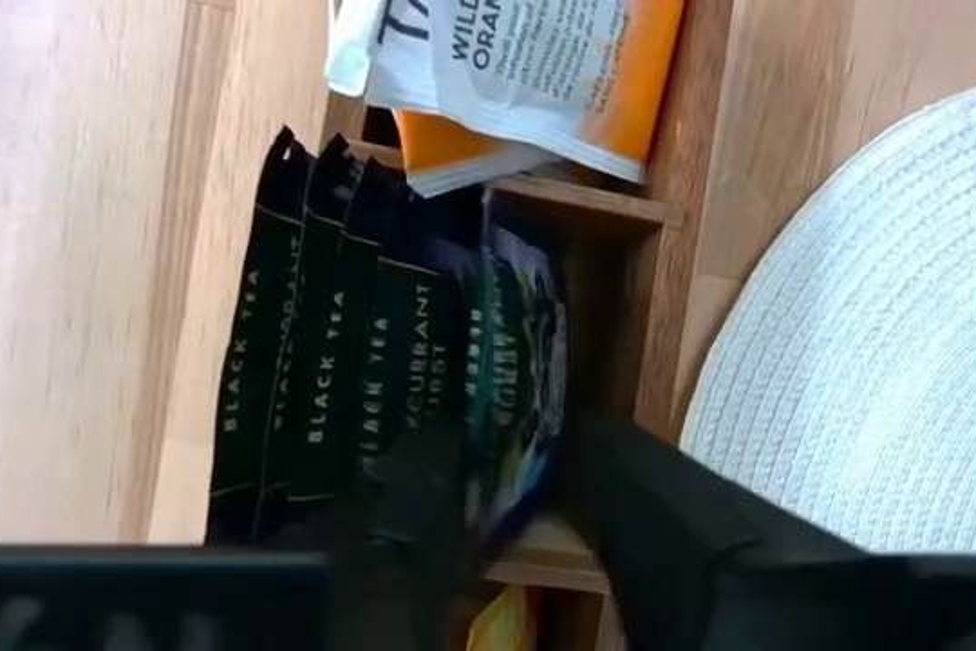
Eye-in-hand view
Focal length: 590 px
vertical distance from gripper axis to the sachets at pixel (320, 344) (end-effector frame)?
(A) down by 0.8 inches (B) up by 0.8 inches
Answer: B
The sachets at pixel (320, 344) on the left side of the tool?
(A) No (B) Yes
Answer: B
